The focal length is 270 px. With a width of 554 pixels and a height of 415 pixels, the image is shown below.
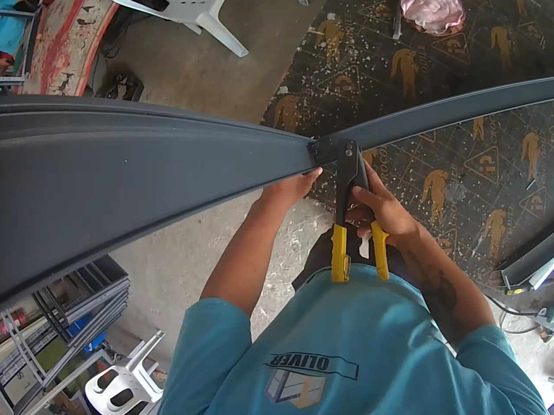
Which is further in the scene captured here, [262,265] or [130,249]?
[130,249]

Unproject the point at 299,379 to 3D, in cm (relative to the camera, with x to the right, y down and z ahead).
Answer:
(1.4, 15.1, 20.2)

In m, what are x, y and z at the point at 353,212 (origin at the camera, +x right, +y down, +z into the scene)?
(0.133, 0.009, 0.455)

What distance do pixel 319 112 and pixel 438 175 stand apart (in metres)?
0.264

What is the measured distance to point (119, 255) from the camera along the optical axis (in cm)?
184.3

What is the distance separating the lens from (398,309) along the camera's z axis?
1.043 feet

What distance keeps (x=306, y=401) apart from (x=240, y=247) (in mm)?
237

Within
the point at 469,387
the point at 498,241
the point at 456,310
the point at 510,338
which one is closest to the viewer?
the point at 469,387

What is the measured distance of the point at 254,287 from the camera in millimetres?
371

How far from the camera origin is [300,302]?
0.426 metres

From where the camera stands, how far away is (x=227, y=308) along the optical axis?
31.9 centimetres

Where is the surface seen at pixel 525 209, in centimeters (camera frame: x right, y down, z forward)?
(52.7, -0.5, 39.2)

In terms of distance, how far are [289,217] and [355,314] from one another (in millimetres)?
1065

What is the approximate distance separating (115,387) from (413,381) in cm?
231.5

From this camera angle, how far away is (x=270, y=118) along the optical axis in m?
0.530

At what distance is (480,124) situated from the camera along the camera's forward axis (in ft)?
1.317

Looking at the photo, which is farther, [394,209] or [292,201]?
[292,201]

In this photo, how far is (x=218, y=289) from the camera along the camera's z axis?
34.3 cm

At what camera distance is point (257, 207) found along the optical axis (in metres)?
0.458

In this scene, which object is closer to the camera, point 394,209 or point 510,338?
point 394,209

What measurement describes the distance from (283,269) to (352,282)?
101.8 cm

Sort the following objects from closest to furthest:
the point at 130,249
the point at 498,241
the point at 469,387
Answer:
1. the point at 469,387
2. the point at 498,241
3. the point at 130,249

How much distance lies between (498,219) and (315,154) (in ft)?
1.347
